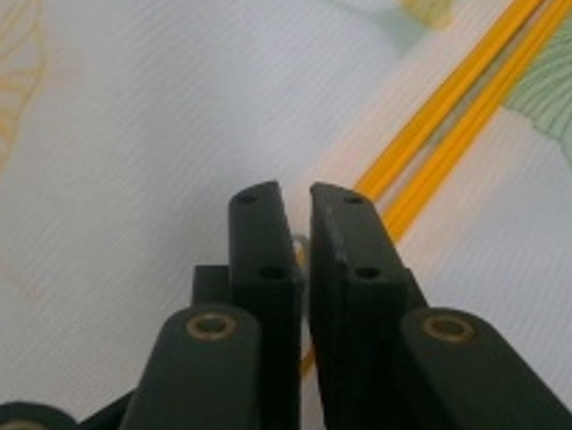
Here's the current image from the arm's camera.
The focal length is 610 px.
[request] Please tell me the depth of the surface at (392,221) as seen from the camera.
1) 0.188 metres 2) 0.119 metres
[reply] 2
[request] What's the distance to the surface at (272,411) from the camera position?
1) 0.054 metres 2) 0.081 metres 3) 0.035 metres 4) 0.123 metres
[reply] 2
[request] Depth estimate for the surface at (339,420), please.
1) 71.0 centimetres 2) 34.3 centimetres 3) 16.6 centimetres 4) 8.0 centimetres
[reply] 4
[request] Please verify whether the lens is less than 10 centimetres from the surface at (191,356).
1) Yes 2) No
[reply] 1
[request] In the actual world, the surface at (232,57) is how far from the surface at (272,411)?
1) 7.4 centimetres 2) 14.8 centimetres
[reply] 1
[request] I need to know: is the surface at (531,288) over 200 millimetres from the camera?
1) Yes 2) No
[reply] 2
